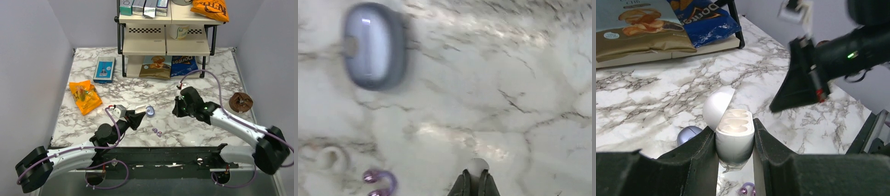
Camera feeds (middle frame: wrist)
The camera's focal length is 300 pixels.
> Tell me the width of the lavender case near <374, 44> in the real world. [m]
Edge to edge, the lavender case near <374, 44> spans 0.05 m.
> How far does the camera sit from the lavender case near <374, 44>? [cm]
The estimated depth of the lavender case near <374, 44> from the camera is 21 cm.
